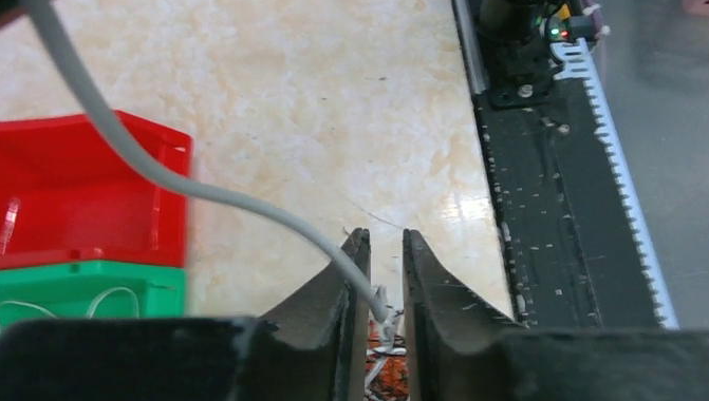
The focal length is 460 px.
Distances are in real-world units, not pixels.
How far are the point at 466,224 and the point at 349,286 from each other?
329mm

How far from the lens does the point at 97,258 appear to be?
332 millimetres

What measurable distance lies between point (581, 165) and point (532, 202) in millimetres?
62

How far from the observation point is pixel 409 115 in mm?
447

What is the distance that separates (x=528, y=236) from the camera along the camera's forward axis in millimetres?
399

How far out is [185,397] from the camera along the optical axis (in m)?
0.03

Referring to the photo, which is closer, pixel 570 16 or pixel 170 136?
pixel 170 136

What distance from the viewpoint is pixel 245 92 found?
464mm

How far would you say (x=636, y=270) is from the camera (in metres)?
0.38

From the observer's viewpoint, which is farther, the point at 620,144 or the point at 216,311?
the point at 620,144

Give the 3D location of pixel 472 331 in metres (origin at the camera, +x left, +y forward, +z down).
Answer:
(-0.018, 0.070, 0.020)

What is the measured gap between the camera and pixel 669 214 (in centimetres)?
39.8

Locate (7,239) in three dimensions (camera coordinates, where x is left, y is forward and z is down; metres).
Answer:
(0.304, 0.420, 0.033)

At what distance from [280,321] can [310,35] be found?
0.45 meters

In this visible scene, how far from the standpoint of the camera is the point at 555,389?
30 mm

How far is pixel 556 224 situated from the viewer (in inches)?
15.79

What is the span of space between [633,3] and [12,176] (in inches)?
25.54

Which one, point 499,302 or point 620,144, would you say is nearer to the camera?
point 499,302

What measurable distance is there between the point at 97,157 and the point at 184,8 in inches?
7.78

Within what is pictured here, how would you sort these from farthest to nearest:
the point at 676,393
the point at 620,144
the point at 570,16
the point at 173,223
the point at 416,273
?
the point at 570,16 → the point at 620,144 → the point at 173,223 → the point at 416,273 → the point at 676,393

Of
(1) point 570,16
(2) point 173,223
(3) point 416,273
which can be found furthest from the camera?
(1) point 570,16

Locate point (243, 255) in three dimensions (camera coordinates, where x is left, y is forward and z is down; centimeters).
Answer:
(9.6, 40.9, 4.8)

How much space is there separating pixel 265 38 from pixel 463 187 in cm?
26.1
